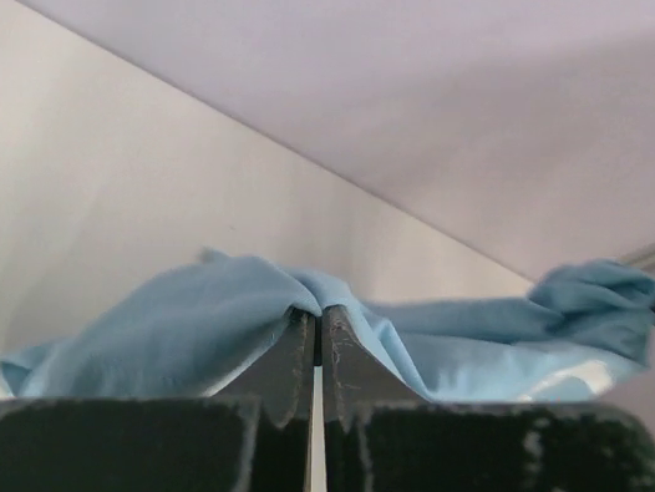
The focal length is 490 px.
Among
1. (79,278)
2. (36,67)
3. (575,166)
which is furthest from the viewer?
(575,166)

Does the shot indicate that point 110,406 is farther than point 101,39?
No

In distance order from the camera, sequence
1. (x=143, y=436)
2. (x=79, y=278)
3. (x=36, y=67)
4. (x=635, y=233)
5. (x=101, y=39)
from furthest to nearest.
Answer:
(x=635, y=233) > (x=101, y=39) > (x=36, y=67) > (x=79, y=278) > (x=143, y=436)

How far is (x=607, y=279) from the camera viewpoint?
1.321ft

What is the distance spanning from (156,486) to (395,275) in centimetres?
70.7

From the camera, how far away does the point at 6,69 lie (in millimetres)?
513

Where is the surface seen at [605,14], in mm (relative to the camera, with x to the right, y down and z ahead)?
(301, -250, 529)

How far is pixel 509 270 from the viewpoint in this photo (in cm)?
93.5

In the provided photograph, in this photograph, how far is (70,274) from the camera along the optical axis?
45.1 cm

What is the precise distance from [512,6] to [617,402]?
68.2 centimetres

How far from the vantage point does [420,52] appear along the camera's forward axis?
1.916 feet

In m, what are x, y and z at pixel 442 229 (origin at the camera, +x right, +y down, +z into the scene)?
(0.202, -0.028, 0.857)

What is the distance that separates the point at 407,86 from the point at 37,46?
1.427 ft

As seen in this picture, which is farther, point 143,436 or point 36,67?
point 36,67

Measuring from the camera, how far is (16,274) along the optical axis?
0.424 meters

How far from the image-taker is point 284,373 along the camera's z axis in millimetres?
92

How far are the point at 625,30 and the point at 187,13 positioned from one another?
49.3 cm

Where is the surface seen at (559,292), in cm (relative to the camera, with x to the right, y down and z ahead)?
(19.4, 3.9, 40.5)

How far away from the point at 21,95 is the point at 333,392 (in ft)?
1.849

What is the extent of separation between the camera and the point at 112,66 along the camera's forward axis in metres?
0.598

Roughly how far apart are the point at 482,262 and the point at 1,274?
2.425 feet

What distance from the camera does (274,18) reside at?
562 millimetres

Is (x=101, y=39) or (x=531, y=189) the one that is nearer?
(x=101, y=39)
